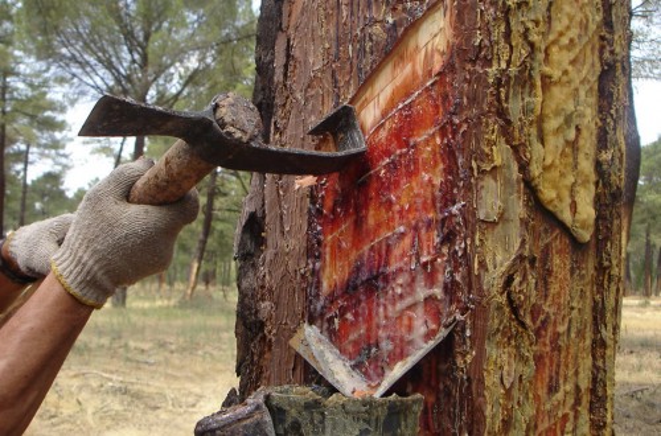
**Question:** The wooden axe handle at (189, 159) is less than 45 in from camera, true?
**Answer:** Yep

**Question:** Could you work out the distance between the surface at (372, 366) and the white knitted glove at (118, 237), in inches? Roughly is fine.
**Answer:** My estimate is 11 in.

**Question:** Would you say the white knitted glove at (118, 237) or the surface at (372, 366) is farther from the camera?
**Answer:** The white knitted glove at (118, 237) sits farther back.

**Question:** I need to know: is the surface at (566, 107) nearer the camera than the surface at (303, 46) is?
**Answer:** Yep

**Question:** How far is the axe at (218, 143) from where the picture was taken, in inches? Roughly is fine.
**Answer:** 28 in from the camera.

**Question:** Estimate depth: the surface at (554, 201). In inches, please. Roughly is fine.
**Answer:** I'd say 26 in.

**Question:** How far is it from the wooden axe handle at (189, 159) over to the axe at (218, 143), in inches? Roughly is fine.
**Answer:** It's about 2 in.

